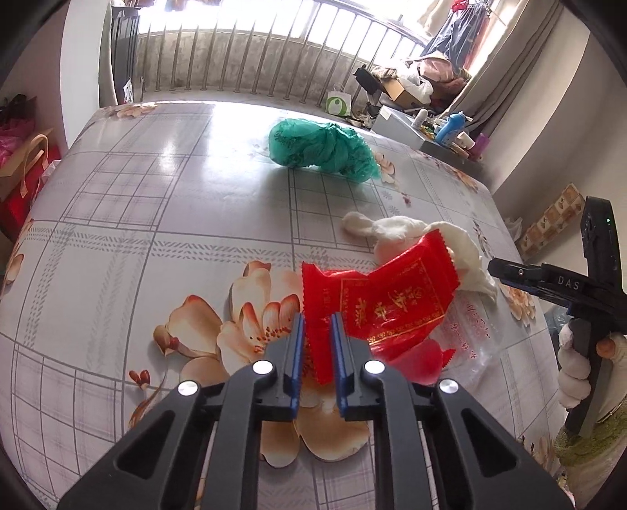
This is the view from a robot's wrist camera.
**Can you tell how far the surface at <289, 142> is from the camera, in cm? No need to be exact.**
18 centimetres.

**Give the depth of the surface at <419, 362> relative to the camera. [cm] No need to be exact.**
Approximately 12 centimetres.

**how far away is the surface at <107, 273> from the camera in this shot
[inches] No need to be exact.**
Approximately 4 inches.

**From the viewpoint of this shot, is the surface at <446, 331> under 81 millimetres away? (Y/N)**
N

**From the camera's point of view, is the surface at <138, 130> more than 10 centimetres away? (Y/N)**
Y

